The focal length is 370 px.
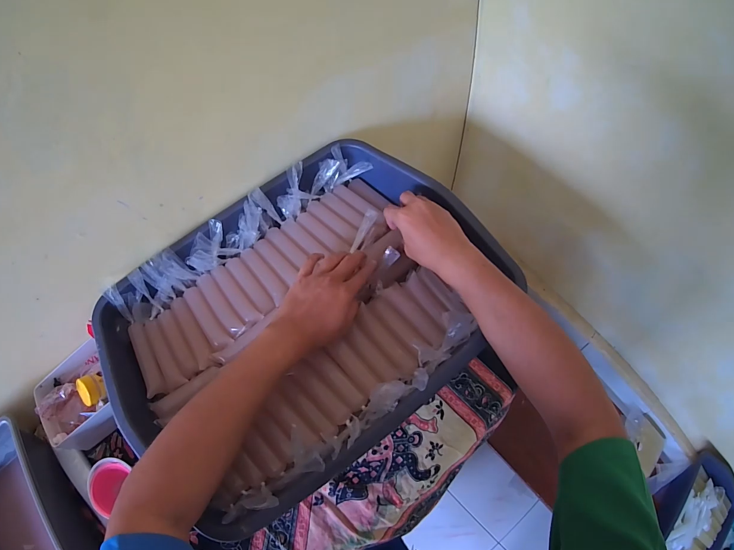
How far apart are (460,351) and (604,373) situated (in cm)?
75.1

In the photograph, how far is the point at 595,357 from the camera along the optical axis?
0.855 meters

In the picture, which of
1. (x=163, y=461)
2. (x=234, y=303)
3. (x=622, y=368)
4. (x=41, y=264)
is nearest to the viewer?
(x=163, y=461)

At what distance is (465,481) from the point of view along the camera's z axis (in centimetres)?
97.0

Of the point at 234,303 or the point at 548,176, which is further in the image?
the point at 548,176

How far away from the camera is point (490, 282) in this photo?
387mm

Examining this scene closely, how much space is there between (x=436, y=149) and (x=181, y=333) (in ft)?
2.261

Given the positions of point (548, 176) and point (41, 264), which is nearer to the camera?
point (41, 264)

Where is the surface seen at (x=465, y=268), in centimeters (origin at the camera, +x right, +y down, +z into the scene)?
(11.1, -0.7, 40.0)

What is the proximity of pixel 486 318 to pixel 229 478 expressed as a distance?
0.331 meters

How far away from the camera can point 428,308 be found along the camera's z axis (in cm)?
47.6

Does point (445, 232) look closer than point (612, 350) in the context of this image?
Yes

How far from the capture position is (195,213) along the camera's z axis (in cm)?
44.5

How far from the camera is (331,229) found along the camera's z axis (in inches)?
20.78

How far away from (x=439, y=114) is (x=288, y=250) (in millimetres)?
469

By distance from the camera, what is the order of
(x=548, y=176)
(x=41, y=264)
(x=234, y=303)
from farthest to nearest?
(x=548, y=176) > (x=234, y=303) > (x=41, y=264)

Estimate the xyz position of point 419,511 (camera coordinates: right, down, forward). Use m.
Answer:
(0.093, 0.346, 0.457)

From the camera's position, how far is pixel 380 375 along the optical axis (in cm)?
42.5

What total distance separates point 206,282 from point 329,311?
0.640ft

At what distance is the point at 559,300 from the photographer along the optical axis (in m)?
0.916

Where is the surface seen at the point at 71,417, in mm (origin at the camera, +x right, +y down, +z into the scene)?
(-445, 229, 394)

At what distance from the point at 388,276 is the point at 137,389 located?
1.190 feet

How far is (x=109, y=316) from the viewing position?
1.306ft
